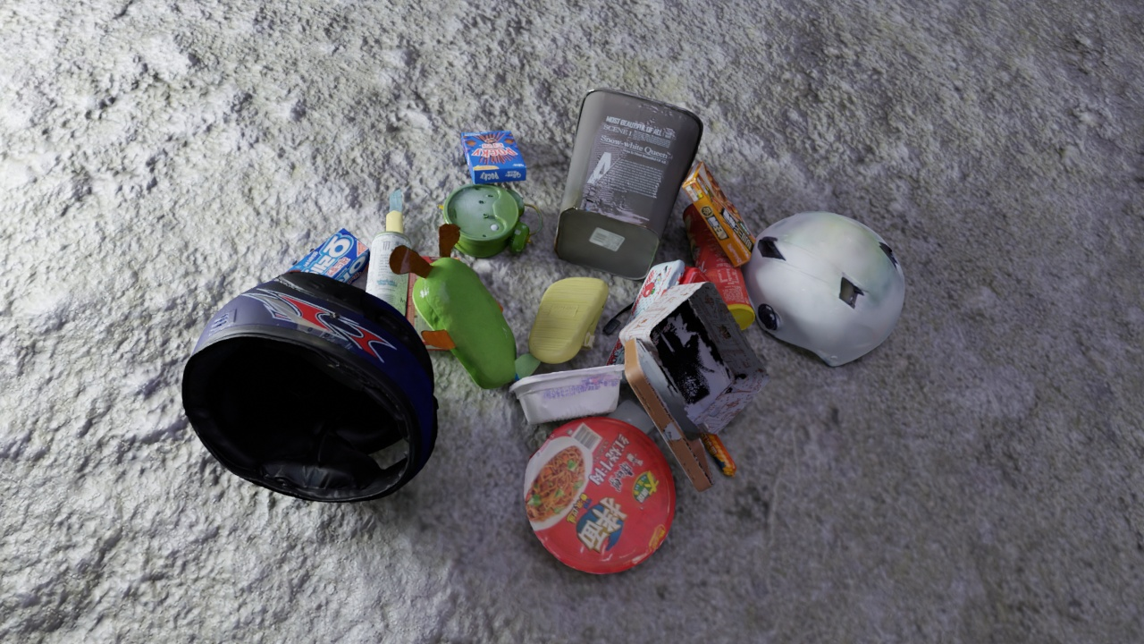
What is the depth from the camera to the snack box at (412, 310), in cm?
120.4
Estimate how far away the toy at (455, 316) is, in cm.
112.6
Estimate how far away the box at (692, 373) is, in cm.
105.4
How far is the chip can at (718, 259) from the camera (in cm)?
127.7
